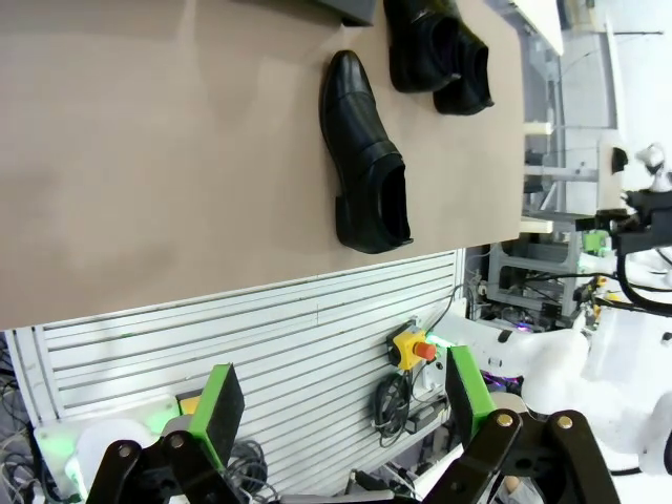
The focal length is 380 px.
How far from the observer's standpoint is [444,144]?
2.218 feet

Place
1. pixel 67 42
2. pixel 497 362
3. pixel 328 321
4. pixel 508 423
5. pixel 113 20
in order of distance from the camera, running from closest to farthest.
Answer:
pixel 508 423 → pixel 67 42 → pixel 113 20 → pixel 328 321 → pixel 497 362

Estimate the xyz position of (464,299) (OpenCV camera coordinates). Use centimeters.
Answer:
(35.7, 12.0, 106.6)

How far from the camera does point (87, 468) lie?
38.0 cm

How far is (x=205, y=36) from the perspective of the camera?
35.6cm

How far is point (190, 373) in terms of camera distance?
55.5 cm

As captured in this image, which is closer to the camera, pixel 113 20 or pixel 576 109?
pixel 113 20

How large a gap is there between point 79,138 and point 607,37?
439.6 centimetres

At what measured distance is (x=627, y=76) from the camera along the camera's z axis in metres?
2.691

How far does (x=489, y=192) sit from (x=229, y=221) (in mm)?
626

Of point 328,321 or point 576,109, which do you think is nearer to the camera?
point 328,321

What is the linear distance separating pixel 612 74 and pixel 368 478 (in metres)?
4.068

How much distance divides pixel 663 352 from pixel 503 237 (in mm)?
2395

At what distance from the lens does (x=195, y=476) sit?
0.085m

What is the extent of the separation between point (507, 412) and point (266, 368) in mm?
607

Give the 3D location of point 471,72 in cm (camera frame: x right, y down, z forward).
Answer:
(22.3, -31.7, 57.6)

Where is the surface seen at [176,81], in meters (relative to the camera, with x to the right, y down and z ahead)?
(-0.173, -0.186, 0.347)

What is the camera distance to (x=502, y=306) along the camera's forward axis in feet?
8.973

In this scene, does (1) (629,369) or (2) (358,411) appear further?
(1) (629,369)

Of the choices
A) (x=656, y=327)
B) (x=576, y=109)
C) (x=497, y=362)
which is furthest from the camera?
(x=576, y=109)

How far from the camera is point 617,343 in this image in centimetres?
232.1

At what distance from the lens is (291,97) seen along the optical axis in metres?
0.447

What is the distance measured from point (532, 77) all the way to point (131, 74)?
3.622 m
